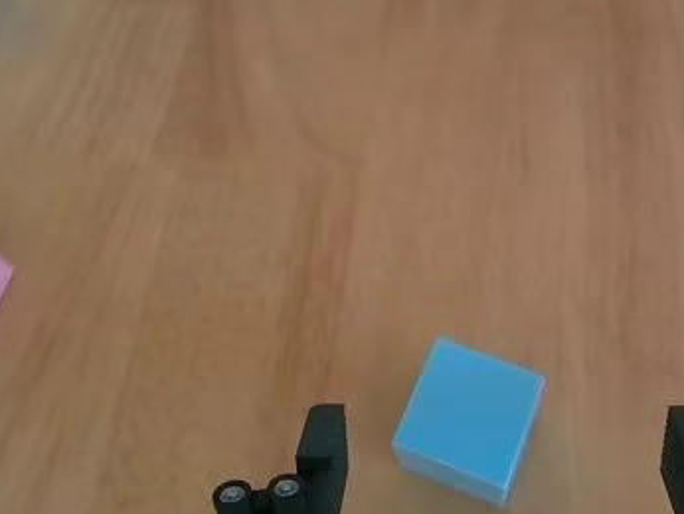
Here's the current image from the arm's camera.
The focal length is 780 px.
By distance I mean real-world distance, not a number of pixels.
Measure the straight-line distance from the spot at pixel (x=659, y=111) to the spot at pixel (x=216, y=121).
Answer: 6.2 inches
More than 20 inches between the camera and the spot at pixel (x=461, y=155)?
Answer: no
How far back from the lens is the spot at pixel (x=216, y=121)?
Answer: 11.3 inches
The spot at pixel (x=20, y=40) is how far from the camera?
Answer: 12.6 inches
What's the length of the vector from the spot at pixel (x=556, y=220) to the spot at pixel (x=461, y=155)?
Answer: 1.6 inches
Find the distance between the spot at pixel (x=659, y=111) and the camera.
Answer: 10.2 inches
